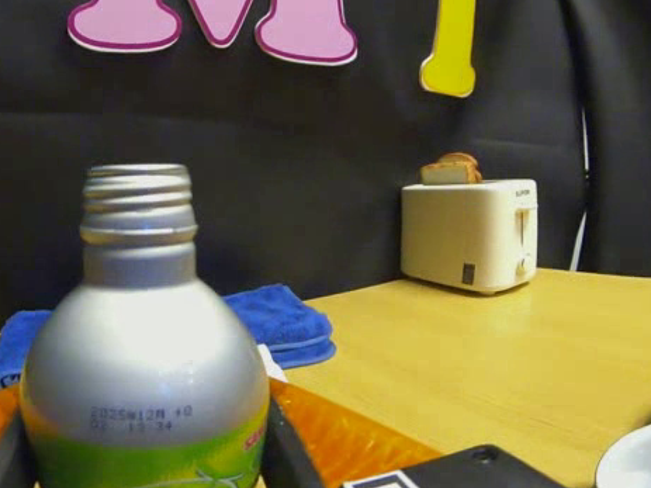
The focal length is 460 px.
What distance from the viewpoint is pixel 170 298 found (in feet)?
0.311

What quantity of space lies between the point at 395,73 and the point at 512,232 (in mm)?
315

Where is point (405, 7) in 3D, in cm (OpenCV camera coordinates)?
(15.8, -39.3, 61.1)

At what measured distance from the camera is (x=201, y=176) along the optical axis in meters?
0.497

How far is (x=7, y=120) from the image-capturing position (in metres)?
0.342

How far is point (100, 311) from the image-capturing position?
0.088 m

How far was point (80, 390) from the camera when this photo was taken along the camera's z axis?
7.9 cm

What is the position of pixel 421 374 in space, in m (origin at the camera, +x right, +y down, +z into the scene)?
(0.100, 0.139, 0.410)

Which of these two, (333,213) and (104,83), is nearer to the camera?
(104,83)

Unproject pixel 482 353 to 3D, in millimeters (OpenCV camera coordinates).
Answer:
(177, 133, 453)

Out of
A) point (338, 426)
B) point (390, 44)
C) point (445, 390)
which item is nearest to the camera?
point (338, 426)

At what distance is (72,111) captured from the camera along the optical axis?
38.1 cm

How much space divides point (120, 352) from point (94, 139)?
0.405 metres

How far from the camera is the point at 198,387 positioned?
87 millimetres

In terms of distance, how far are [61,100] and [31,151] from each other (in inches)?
2.69

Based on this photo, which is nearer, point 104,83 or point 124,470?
point 124,470

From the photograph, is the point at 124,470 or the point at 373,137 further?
the point at 373,137

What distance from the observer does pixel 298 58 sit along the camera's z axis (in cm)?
52.0

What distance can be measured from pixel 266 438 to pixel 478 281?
595 mm

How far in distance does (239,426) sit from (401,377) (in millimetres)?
336

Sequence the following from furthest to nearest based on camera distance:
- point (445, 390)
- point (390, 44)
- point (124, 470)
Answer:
point (390, 44) > point (445, 390) > point (124, 470)

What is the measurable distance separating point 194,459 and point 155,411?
1.8 centimetres

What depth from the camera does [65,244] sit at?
1.382 feet
